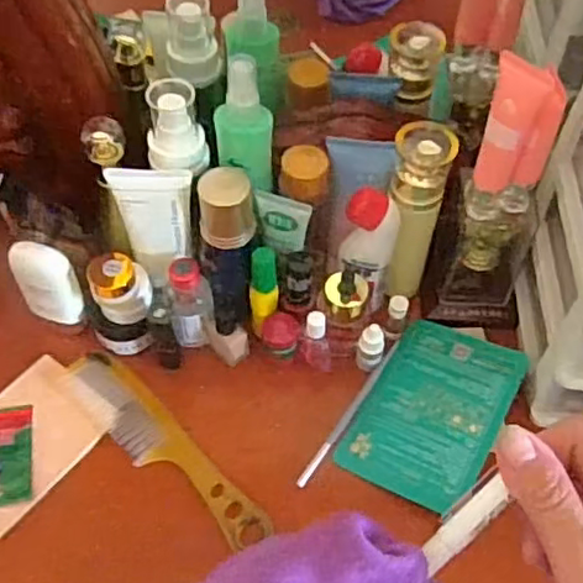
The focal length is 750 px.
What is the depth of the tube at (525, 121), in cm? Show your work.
Endpoints: (520, 56), (488, 193)
Real size ≈ 9.3 cm
Size in pixels = √((520 - 488)² + (193 - 56)²) = 141 px
Depth = focal length · real size / size in pixels = 750 · 9.3 / 141 = 49.5 cm
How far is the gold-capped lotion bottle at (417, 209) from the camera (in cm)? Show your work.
Endpoints: (429, 120), (410, 297)
Real size ≈ 14.0 cm
Size in pixels = √((429 - 410)² + (297 - 120)²) = 178 px
Depth = focal length · real size / size in pixels = 750 · 14.0 / 178 = 59.0 cm
